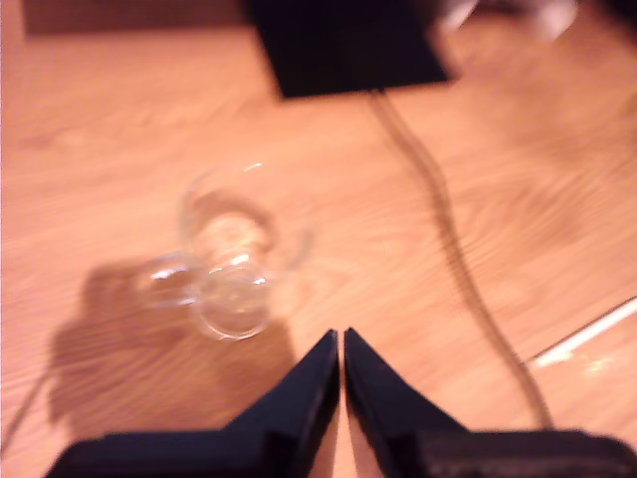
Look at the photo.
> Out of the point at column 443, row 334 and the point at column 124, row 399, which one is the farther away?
The point at column 443, row 334
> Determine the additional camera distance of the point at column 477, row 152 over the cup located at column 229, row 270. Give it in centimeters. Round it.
11 centimetres
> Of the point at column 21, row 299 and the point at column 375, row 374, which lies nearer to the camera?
The point at column 375, row 374
